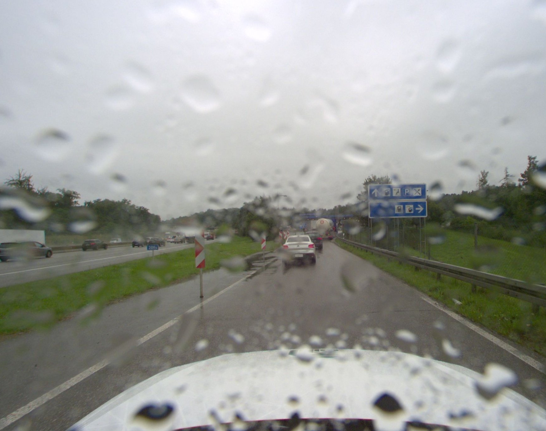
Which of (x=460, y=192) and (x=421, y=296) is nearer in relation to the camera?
(x=421, y=296)

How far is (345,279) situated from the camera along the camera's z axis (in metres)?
9.83

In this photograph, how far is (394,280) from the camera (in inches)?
361

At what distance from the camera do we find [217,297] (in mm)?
7920

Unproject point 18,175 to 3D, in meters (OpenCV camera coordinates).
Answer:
(-2.53, -0.38, 3.45)

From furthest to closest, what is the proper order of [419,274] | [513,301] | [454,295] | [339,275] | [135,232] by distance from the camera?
1. [135,232]
2. [339,275]
3. [419,274]
4. [454,295]
5. [513,301]

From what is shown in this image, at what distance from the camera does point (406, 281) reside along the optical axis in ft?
28.9

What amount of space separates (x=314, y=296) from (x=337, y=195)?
17.1m

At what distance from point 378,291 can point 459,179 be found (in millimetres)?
18174

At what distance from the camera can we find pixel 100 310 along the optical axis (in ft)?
23.6

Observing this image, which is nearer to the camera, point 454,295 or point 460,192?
point 454,295

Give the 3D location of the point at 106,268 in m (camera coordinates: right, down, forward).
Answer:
(-7.05, 2.30, 14.01)

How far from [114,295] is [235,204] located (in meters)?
3.87

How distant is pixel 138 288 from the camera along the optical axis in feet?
31.0

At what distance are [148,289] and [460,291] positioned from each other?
867 centimetres

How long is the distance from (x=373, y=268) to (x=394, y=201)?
39.5 feet

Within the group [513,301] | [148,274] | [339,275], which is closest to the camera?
[513,301]

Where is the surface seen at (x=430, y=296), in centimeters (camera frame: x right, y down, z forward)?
(371, 187, 666)

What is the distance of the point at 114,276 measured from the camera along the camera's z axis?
40.8ft

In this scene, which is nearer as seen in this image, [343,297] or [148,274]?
[343,297]

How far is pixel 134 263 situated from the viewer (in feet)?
54.3

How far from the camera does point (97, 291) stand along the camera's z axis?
9.54 m

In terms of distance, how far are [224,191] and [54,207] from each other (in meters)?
4.75
